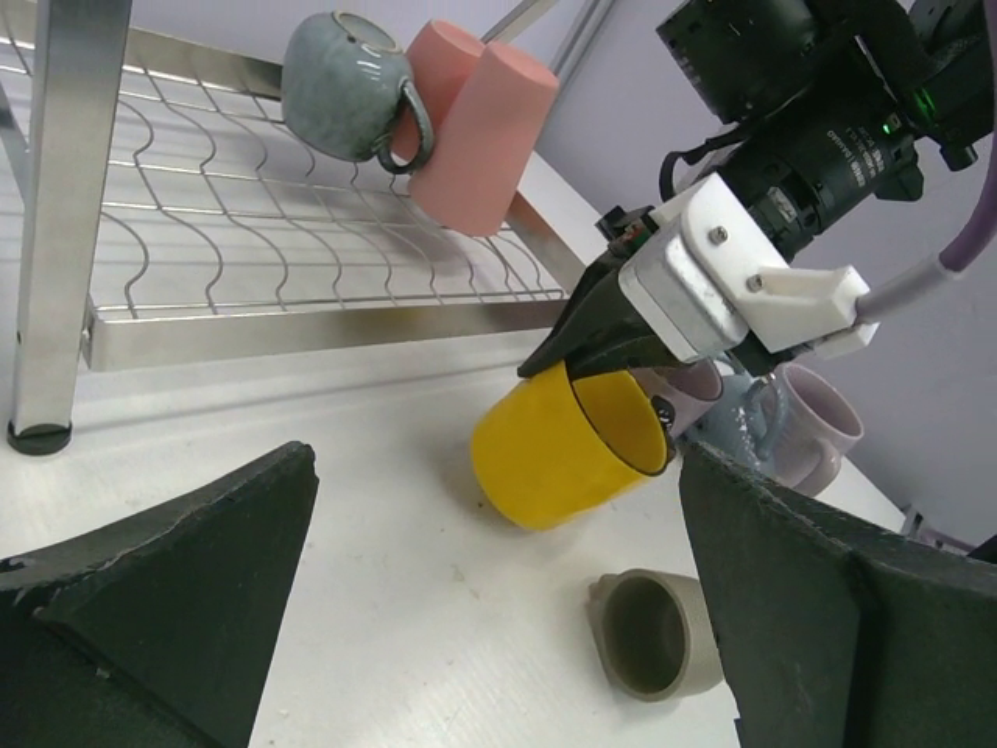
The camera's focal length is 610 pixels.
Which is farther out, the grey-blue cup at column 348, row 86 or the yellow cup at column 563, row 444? I think the grey-blue cup.
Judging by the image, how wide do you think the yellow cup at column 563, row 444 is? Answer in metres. Around 0.078m across.
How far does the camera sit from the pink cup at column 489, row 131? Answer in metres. Estimated at 0.452m.
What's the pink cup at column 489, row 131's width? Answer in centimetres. It's about 7.0cm across.
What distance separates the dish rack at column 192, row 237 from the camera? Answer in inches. 16.2in from the camera.
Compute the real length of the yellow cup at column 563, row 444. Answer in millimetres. I make the yellow cup at column 563, row 444 about 116mm.
